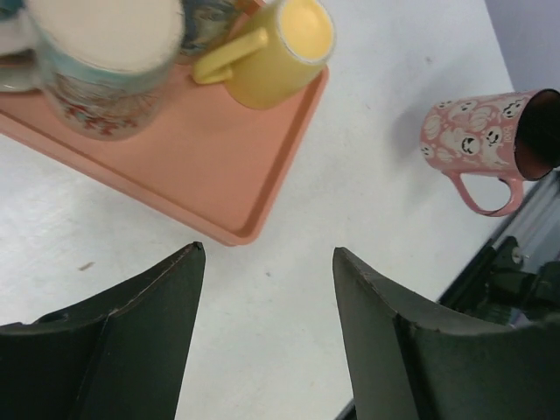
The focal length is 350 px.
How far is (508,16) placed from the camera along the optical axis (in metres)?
0.599

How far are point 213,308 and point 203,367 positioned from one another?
0.063 m

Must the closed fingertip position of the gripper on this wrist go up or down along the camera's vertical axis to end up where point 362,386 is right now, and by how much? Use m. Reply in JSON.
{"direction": "down", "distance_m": 0.032}

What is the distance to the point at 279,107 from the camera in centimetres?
37.9

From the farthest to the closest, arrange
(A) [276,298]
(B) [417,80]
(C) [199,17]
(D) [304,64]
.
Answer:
1. (B) [417,80]
2. (A) [276,298]
3. (D) [304,64]
4. (C) [199,17]

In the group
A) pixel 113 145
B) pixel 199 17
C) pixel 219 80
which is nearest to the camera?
pixel 199 17

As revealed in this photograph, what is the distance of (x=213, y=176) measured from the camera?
348 millimetres

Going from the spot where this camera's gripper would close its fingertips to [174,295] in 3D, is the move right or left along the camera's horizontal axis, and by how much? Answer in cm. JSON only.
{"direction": "left", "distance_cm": 2.8}

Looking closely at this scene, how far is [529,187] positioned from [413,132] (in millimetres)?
331

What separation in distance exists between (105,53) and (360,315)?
175 millimetres

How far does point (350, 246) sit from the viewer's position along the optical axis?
17.68 inches

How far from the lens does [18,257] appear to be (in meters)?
0.285

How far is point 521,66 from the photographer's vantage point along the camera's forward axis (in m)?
0.628

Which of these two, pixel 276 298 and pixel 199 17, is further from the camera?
pixel 276 298

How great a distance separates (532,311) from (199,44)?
57.5 cm

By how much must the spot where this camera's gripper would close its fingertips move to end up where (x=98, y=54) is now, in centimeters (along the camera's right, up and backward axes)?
(-8.6, 9.8, -2.4)

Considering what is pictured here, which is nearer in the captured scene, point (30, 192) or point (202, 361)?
point (30, 192)

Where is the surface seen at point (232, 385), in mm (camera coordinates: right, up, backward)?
(-51, -190, -379)

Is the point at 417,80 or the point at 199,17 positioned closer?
the point at 199,17

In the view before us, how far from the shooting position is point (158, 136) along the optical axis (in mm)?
322

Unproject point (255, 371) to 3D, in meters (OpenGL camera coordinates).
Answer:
(-0.025, -0.180, -0.392)

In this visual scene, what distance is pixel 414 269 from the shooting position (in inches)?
19.98

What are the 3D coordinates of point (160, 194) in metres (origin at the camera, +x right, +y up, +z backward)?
(-0.111, 0.018, -0.324)

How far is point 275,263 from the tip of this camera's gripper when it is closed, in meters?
0.253

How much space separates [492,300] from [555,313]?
100 mm

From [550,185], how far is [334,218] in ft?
1.764

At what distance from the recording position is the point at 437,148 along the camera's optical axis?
391 millimetres
